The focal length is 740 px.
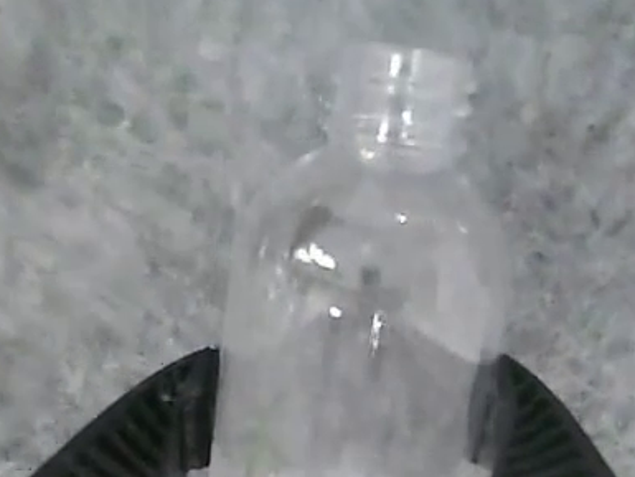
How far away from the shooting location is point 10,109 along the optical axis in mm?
112

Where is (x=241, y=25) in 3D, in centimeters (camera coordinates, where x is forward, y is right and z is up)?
(10.9, -1.1, 3.1)

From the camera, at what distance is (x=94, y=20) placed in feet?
0.354

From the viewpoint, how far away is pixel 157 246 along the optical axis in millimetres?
120

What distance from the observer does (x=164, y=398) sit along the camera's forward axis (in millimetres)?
118

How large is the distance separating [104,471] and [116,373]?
3.0 centimetres

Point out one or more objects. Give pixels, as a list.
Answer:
- clear uncapped bottle (353, 259)

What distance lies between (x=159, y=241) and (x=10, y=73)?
0.033 metres

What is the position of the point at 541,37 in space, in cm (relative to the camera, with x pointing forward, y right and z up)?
(11.1, 3.3, 3.0)

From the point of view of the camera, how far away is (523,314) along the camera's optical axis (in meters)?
0.125

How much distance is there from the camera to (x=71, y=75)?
11.0 centimetres

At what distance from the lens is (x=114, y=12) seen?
10.8cm

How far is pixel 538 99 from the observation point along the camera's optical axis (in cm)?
11.4

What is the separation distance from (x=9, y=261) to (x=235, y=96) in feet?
0.150
